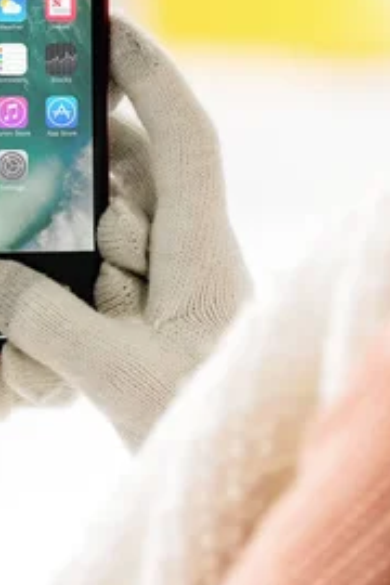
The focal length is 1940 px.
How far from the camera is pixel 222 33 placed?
4.43 meters

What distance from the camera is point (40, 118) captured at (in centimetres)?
85

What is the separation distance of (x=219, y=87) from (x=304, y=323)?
3.81 m

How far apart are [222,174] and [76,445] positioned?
4.87 feet

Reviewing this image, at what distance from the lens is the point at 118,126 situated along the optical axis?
35.1 inches

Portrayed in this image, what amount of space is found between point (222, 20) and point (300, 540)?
4.00 meters

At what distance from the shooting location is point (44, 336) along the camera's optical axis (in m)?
0.82

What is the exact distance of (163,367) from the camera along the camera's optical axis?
2.70ft

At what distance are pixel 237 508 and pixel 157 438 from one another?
0.05 m

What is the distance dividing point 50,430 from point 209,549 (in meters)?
1.86

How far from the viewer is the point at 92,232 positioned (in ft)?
2.79

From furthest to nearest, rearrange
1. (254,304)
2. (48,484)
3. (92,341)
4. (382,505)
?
(48,484)
(92,341)
(254,304)
(382,505)

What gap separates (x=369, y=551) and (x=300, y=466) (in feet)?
0.20

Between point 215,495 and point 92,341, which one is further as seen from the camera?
point 92,341

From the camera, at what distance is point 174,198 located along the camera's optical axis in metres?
0.84

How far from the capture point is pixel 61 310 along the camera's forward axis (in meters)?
0.81

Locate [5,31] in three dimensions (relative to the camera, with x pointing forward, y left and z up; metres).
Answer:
(0.86, 0.08, 0.12)

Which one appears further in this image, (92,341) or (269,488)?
(92,341)

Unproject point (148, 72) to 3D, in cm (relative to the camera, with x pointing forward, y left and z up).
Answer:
(85, 2, 10)

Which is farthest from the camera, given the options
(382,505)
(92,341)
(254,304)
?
(92,341)

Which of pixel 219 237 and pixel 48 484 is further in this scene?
pixel 48 484

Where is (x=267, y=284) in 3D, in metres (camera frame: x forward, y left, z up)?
(0.58, -0.02, 0.00)

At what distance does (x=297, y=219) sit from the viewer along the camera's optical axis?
3.32 meters
